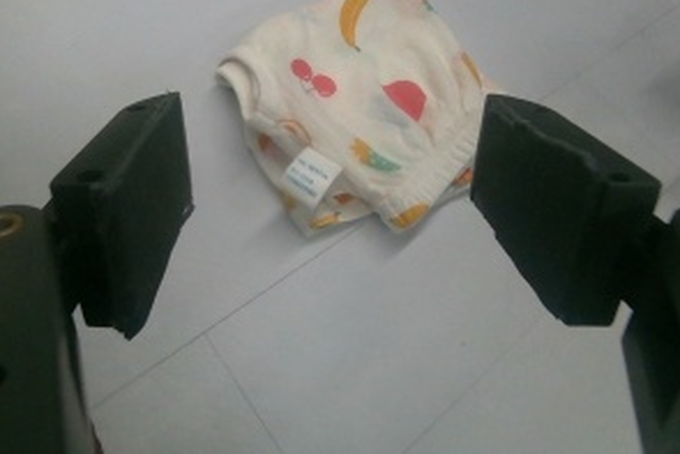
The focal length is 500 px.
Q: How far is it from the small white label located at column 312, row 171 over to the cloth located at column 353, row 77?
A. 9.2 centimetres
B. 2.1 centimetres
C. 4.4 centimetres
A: A.
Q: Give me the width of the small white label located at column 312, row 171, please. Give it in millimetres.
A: 19 millimetres
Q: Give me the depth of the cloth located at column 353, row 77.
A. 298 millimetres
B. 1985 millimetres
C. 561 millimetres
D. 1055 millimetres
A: A.
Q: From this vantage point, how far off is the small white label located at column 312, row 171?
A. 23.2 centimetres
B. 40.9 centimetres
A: A.
